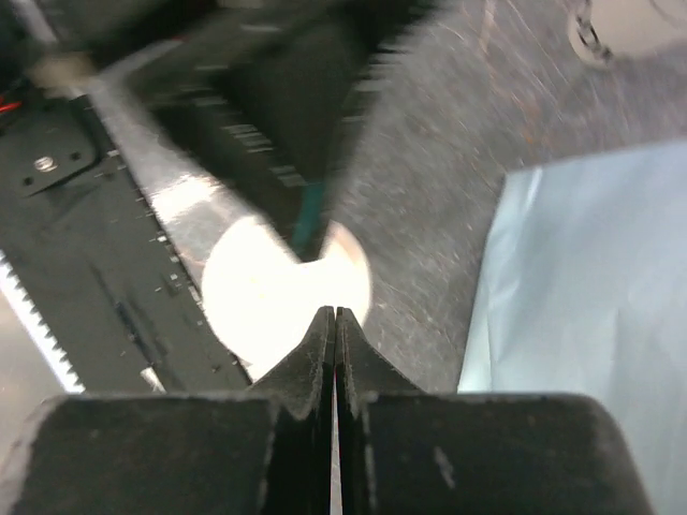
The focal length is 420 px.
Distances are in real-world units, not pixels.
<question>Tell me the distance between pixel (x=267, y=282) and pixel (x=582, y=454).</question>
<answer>0.201 m.</answer>
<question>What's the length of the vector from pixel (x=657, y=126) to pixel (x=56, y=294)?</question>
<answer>0.513 m.</answer>
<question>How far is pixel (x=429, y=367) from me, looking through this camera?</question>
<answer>0.353 m.</answer>
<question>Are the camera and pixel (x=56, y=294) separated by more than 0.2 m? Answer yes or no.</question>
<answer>Yes.</answer>
